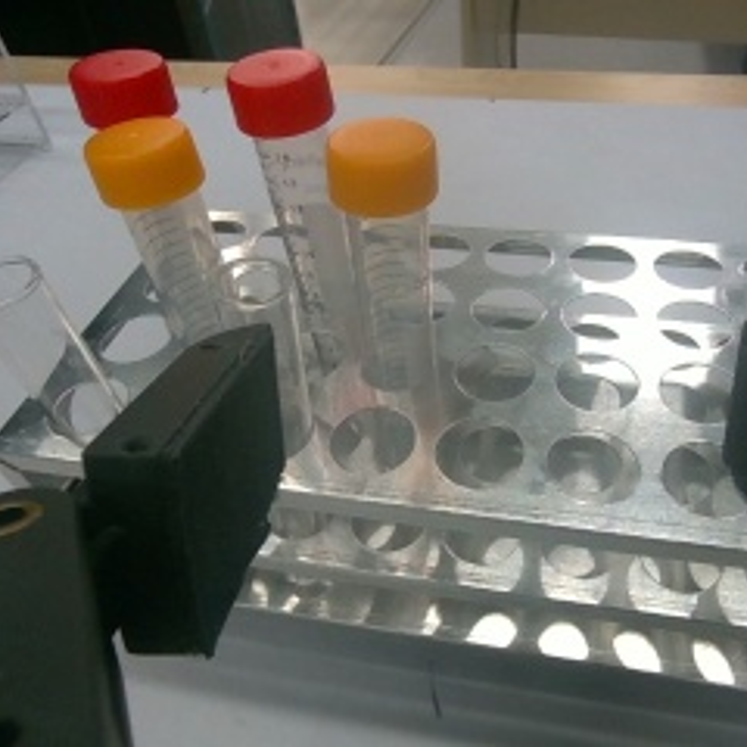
### what is distance of the red cap seen at (x=281, y=98) to the camera
[cm]
13.6

### What's the actual width across the red cap seen at (x=281, y=98)? [cm]
2.0

### Determine whether the orange cap seen at (x=381, y=147) is wider than 4 centimeters. (yes/no)
no

### What's the distance from my viewpoint to the orange cap seen at (x=381, y=147)? [cm]
12.4

